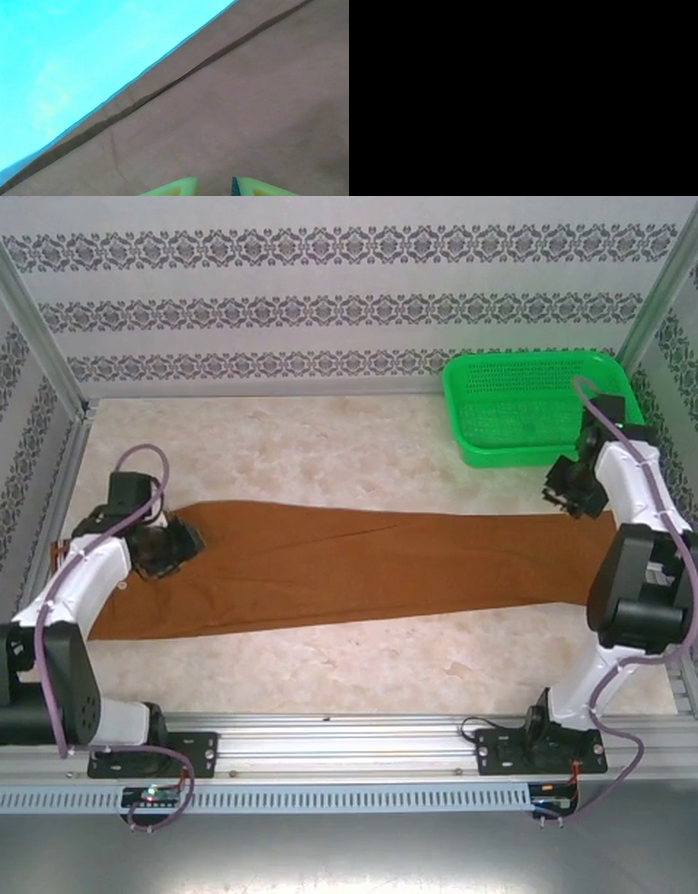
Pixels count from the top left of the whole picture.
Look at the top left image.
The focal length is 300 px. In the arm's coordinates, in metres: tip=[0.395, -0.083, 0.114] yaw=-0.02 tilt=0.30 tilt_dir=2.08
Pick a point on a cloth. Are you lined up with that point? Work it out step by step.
Cloth: at (314, 85)
Where the gripper would land: (241, 103)
Gap right in the image ≈ 0.045 m
Gap up in the image ≈ 0.013 m
Image right, in the arm's axes = (cos(yaw), sin(yaw)) = (cos(-0.02), sin(-0.02)) = (1.000, -0.020)
Image up, in the arm's axes = (-sin(yaw), cos(yaw)) = (0.020, 1.000)
Move = gap right × image right + gap up × image up = 0.045 × (1.000, -0.020) + 0.013 × (0.020, 1.000) = (0.045, 0.012) m
New position = tip + move = (0.395, -0.083) + (0.045, 0.012) = (0.440, -0.071) m
Distance to move = √(0.045² + 0.012²) = 0.047 m
Lined up (within 0.02 m)? 0.047 ≥ 0.02, so no
